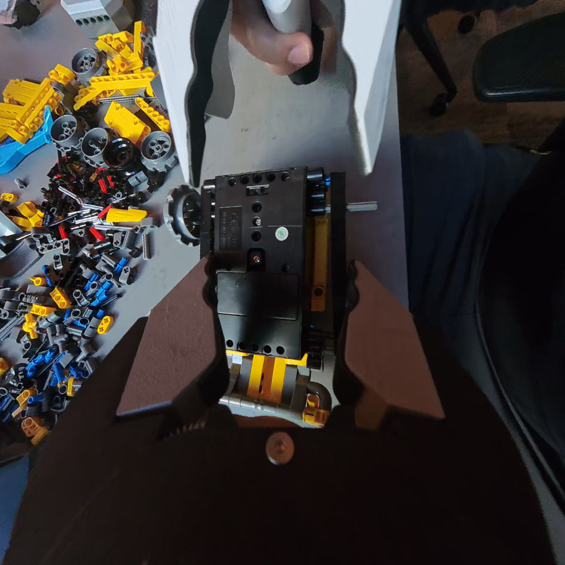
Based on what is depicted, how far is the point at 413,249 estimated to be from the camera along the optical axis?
28.2 centimetres

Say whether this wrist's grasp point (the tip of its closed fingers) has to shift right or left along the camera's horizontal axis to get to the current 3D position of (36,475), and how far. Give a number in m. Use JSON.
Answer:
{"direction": "left", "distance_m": 0.051}

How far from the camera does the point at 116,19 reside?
245mm

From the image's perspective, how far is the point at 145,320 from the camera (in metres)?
0.087

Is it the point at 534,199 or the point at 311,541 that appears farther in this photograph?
the point at 534,199

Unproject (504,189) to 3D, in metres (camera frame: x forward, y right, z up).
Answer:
(0.260, 0.244, 0.102)

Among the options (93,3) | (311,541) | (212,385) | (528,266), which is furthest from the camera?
(93,3)

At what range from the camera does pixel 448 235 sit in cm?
26.9

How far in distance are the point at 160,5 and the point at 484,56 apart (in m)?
0.322

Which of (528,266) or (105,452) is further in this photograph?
(528,266)

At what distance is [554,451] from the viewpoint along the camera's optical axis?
0.209 meters

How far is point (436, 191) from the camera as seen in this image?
0.910ft

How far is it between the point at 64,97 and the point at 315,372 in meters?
0.356

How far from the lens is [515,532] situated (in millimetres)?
42

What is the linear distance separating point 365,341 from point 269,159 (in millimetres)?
190

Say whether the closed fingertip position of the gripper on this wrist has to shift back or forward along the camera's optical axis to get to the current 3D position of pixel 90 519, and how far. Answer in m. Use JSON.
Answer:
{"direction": "back", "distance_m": 0.111}

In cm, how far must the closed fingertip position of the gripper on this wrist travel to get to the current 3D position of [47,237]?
23.0

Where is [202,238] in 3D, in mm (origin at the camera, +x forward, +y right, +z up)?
(148, -50, 27)

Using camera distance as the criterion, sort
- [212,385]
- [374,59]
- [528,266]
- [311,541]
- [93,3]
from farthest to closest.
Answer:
1. [93,3]
2. [528,266]
3. [374,59]
4. [212,385]
5. [311,541]

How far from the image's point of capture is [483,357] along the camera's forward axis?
0.782 feet

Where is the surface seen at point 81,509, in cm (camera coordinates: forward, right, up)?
(4.4, -3.7, -4.2)

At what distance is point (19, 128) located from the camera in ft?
0.774

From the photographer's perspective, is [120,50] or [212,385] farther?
[120,50]

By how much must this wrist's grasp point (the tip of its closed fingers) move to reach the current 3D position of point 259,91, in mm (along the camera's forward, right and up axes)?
(74, -22, 167)

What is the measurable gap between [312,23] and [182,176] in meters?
0.151

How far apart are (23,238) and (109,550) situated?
302 millimetres

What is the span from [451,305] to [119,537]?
30.7 centimetres
